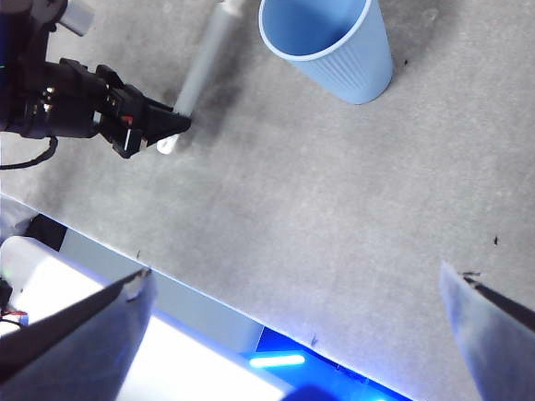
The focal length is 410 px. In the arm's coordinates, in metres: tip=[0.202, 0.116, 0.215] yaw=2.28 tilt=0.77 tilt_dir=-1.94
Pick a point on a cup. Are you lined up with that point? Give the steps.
Cup: at (327, 34)
Going straight down, the gripper lands at: (413, 306)
Error right in the picture: about -0.051 m
Error up in the picture: about 0.225 m
Picture right, in the arm's axes = (cos(yaw), sin(yaw)) = (cos(2.28), sin(2.28)) = (-0.651, 0.759)
Picture up, in the arm's axes = (-sin(yaw), cos(yaw)) = (-0.759, -0.651)
Move = error right * picture right + error up * picture up = -0.051 * (-0.651, 0.759) + 0.225 * (-0.759, -0.651) = (-0.138, -0.185) m
Goal = tip + move = (0.202, 0.116) + (-0.138, -0.185) = (0.064, -0.069) m
Length of the move = sqrt((-0.138)^2 + (-0.185)^2) = 0.231 m
Lined up (within 0.02 m)? 0.231 >= 0.02, so no
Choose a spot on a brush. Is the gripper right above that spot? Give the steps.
Brush: at (205, 66)
Going straight down, the gripper lands at: (413, 306)
Error right in the picture: about -0.201 m
Error up in the picture: about 0.250 m
Picture right, in the arm's axes = (cos(yaw), sin(yaw)) = (cos(2.28), sin(2.28)) = (-0.651, 0.759)
Picture up, in the arm's axes = (-sin(yaw), cos(yaw)) = (-0.759, -0.651)
Move = error right * picture right + error up * picture up = -0.201 * (-0.651, 0.759) + 0.250 * (-0.759, -0.651) = (-0.059, -0.315) m
Goal = tip + move = (0.202, 0.116) + (-0.059, -0.315) = (0.143, -0.199) m
Length of the move = sqrt((-0.059)^2 + (-0.315)^2) = 0.320 m
Lined up (within 0.02 m)? 0.320 >= 0.02, so no
